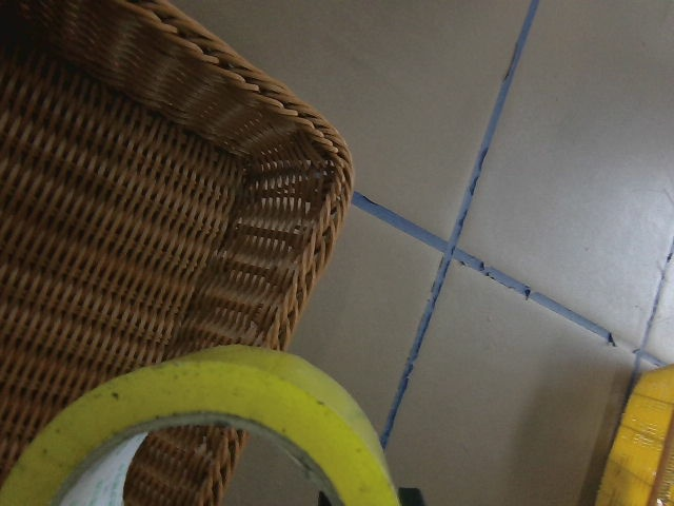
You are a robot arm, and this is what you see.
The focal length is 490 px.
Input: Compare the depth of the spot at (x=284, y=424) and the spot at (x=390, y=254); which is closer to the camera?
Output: spot at (x=284, y=424)
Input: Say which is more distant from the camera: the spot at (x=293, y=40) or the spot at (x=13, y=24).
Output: spot at (x=293, y=40)
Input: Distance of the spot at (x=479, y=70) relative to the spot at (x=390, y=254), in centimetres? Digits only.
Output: 17.9
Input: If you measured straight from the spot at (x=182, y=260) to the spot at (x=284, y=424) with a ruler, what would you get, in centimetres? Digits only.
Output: 19.8
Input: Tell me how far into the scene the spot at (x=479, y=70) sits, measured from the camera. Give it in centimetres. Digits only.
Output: 42.1
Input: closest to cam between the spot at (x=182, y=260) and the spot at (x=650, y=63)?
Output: spot at (x=182, y=260)
